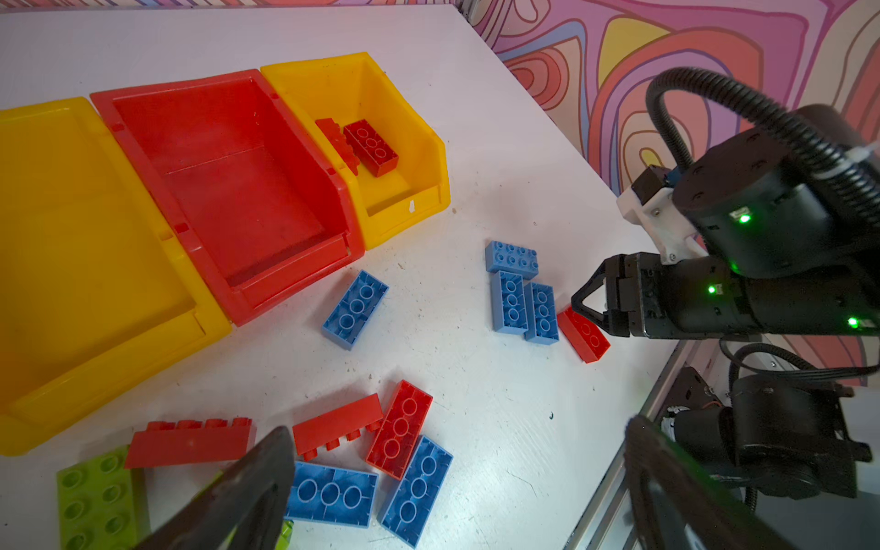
Say right or left: where is the lime green lego at <102, 495> relative to the gripper jaws in the photo?
=> left
Within the camera frame, is the lime green lego at <102, 495> situated up or down from the yellow bin at <108, 306>?
=> down
Left or right in the image: which way should the yellow bin at <108, 306> be moved to line up with the gripper?
=> right
Would the gripper fingertips overshoot the lime green lego at <102, 495> given a forward move of 9 cm? Yes or no?
=> yes
